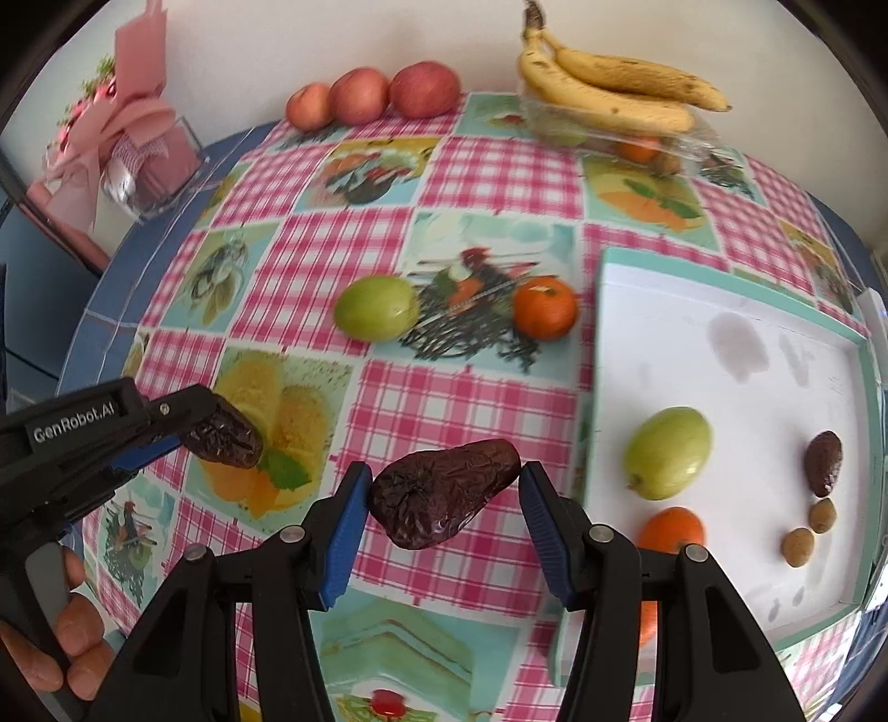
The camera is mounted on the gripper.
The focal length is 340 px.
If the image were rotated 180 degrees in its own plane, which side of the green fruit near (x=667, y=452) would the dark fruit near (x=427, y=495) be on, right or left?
right
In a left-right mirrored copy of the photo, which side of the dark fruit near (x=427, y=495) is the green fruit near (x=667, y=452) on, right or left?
left
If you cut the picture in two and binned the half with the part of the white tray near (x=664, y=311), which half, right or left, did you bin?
right
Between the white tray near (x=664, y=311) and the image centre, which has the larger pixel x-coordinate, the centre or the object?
the object
